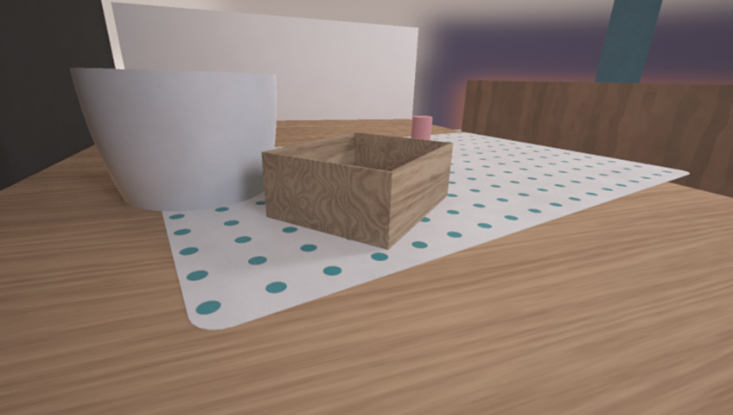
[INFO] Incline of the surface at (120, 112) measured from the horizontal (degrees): 87
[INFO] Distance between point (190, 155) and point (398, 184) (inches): 7.0
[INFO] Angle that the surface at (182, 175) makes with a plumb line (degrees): 11
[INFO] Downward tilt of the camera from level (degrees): 20
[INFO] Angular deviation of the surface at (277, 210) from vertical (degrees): 0
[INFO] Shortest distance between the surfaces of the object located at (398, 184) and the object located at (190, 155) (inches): 1.4
